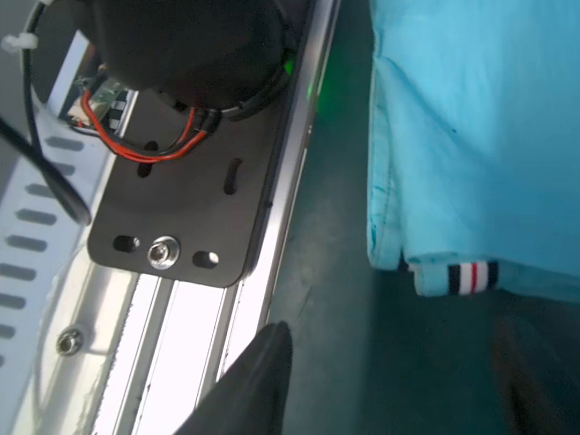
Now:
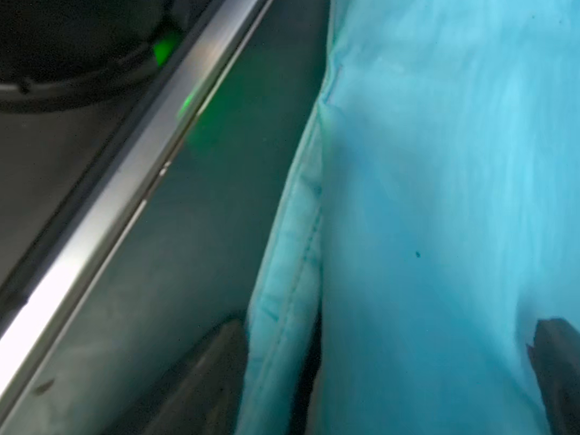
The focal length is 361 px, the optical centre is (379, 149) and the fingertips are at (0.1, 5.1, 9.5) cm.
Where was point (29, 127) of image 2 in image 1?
[247, 126]
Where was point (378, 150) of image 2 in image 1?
[416, 74]
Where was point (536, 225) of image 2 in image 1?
[551, 91]
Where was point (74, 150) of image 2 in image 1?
[268, 131]
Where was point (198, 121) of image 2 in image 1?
[319, 98]
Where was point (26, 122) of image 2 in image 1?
[246, 123]
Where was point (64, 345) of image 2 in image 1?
[292, 219]
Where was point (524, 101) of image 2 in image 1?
[523, 2]
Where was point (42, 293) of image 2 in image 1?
[277, 199]
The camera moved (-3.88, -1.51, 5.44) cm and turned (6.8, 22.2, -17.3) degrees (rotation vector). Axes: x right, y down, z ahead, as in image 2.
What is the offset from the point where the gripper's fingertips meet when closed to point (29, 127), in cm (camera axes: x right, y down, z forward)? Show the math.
Same point in image 1: (247, 126)
Lens distortion: small
With the camera's turn undone = (247, 126) rotated by (-6.8, -22.2, 17.3) degrees = (66, 96)
Shift in x = 66 - 29 = 37 px
Pixels from centre = 66 - 379 = -313 px
Depth = (focal length · move right - pixels from centre · move ahead) / shift = (361 · (-3.88) - (-313) · 5.44) / 37 = (-1400.68 - (-1702.72)) / 37 = 302.04 / 37 = 8.2 cm
Right of the camera = (x - centre x) · depth / focal length = (29 - 379) · 8.2 / 361 = -8.0 cm
Down from the camera = (y - centre y) · depth / focal length = (127 - 149) · 8.2 / 361 = -0.5 cm
From the fingertips = (right, down, depth) - fingertips = (-8.0, -0.5, 8.2) - (0.1, 5.1, 9.5) = (-8.1, -5.6, -1.3) cm
If I closed now, would that point be between the fingertips? no
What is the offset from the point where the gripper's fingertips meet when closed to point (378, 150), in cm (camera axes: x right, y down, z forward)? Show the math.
Same point in image 1: (416, 74)
Lens distortion: small
With the camera's turn undone = (416, 74) rotated by (-6.8, -22.2, 17.3) degrees = (291, 109)
Shift in x = 291 - 378 = -87 px
Pixels from centre = 291 - 379 = -88 px
Depth = (focal length · move right - pixels from centre · move ahead) / shift = (361 · (-3.88) - (-88) · 5.44) / (-87) = (-1400.68 - (-478.72)) / (-87) = -921.96 / (-87) = 10.6 cm
Right of the camera = (x - centre x) · depth / focal length = (378 - 379) · 10.6 / 361 = 0.0 cm
Down from the camera = (y - centre y) · depth / focal length = (150 - 149) · 10.6 / 361 = 0.0 cm
From the fingertips = (right, down, depth) - fingertips = (0.0, 0.0, 10.6) - (0.1, 5.1, 9.5) = (-0.1, -5.1, 1.1) cm
If I closed now, would that point be between the fingertips? no
